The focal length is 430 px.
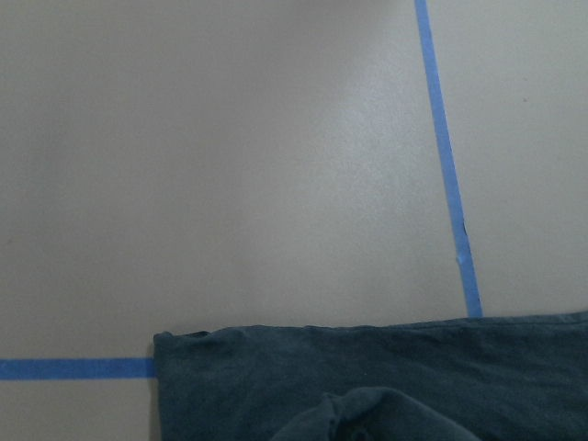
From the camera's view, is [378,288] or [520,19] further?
[520,19]

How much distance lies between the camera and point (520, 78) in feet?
1.09

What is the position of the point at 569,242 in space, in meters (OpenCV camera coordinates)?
(0.186, 0.013, 0.288)

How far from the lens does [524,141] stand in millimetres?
311

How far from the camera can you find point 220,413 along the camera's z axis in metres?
0.21

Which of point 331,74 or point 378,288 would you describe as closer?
point 378,288

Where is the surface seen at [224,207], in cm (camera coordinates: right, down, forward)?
(-4.2, -0.9, 25.7)

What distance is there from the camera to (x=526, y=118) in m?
0.32

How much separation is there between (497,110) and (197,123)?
0.22m

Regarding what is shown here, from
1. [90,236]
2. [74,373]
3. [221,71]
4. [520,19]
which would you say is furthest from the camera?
[520,19]

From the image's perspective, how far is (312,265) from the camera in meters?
0.25

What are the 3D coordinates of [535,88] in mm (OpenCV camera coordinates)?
(187, -104, 331)

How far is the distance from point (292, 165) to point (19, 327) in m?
0.17

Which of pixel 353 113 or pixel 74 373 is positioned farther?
pixel 353 113

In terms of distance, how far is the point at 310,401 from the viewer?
22.1 cm

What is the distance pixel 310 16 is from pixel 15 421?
31.1 cm

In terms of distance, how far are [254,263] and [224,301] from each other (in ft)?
0.09

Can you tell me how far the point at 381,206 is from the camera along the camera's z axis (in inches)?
10.78

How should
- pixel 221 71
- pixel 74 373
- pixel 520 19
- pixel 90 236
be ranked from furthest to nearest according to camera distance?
pixel 520 19
pixel 221 71
pixel 90 236
pixel 74 373

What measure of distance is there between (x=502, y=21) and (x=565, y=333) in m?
0.25

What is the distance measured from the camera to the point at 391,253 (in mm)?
264

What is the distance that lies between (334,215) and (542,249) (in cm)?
14.2

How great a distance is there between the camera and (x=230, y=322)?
233mm
